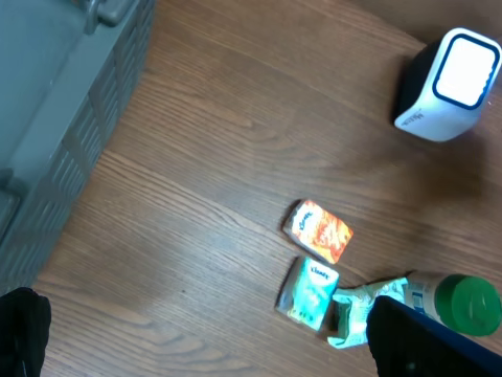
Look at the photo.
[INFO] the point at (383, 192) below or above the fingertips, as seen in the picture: above
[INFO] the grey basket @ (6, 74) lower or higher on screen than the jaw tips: higher
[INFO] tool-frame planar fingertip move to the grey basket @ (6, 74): left by 23 centimeters; up by 2 centimeters
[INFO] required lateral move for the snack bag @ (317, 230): right
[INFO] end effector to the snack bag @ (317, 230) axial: 29 centimeters
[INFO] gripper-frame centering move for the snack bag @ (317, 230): right by 14 centimeters; down by 16 centimeters
